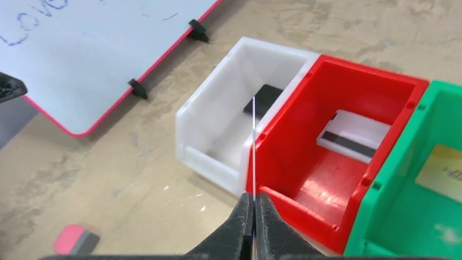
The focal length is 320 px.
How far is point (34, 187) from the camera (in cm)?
52.9
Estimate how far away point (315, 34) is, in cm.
49.6
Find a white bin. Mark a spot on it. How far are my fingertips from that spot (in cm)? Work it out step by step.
Where the fingertips would meet: at (254, 199), depth ≈ 15.0 cm
White bin: at (259, 62), depth ≈ 42.8 cm
Forward = object depth - fingertip depth = 42.8 - 15.0 = 27.8 cm
Right of the fingertips ≈ 0.4 cm
Down from the fingertips ≈ -15.5 cm
Straight-line distance = √(forward² + right² + down²) = √(27.8² + 0.4² + (-15.5)²) = 31.8 cm
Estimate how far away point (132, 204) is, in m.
0.44
